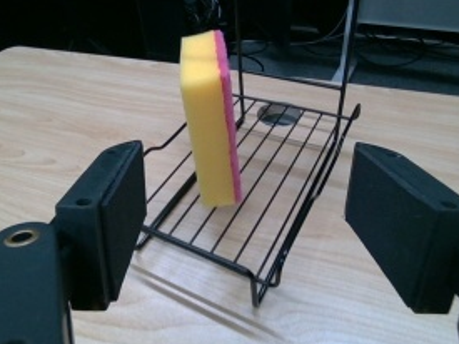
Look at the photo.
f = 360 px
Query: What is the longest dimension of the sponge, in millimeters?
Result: 123
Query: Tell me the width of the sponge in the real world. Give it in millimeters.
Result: 28
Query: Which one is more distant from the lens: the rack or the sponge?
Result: rack
